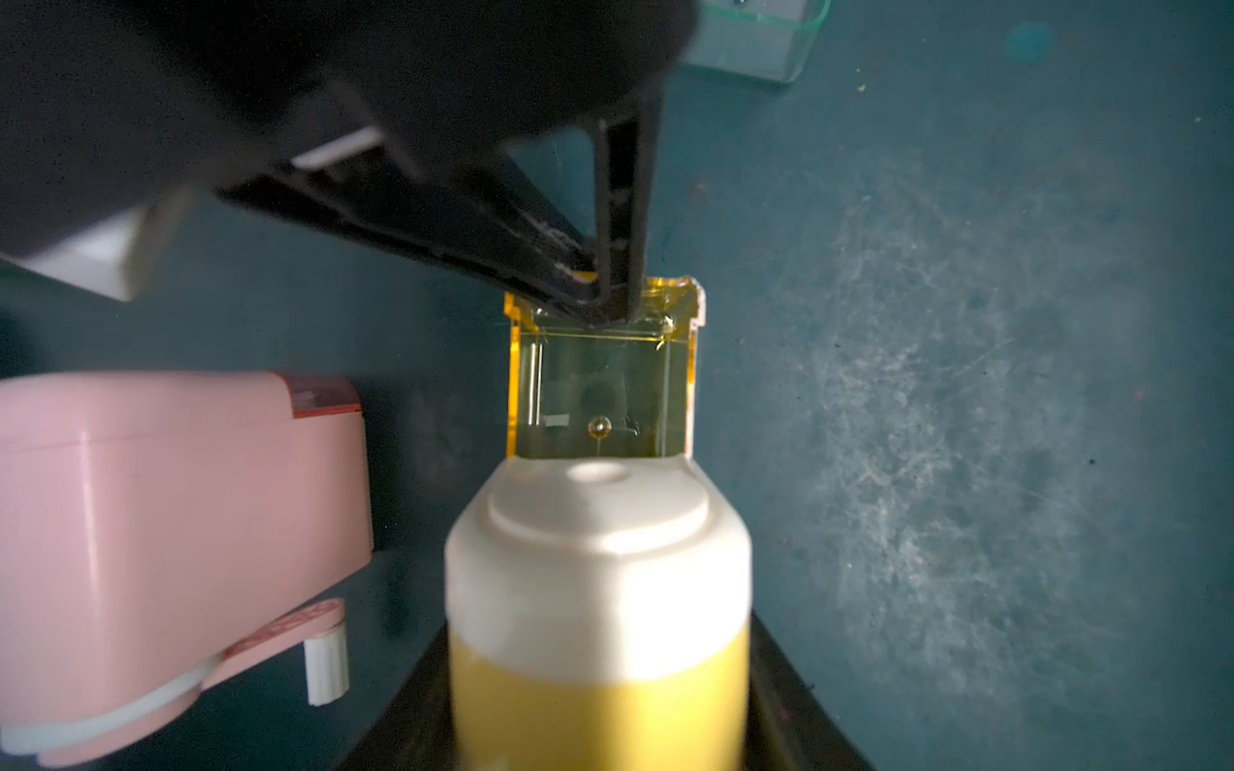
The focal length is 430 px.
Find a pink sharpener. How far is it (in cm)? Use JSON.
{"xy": [186, 486], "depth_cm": 9.5}
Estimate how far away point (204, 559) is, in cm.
9.7
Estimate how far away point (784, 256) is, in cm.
12.8
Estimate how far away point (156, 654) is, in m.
0.088
